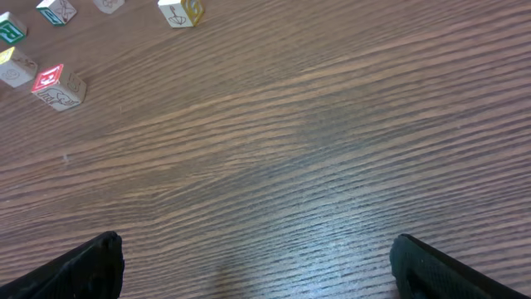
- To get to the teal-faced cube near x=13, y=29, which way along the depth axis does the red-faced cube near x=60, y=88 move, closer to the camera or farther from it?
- farther
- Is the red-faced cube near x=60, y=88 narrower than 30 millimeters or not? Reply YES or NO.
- NO
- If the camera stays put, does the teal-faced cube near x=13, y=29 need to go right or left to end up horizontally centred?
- right
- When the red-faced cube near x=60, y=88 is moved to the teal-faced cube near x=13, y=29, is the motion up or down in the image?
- up
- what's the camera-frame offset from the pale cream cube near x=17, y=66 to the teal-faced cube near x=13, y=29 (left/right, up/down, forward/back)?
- 87 millimeters to the left / 83 millimeters up / 89 millimeters forward
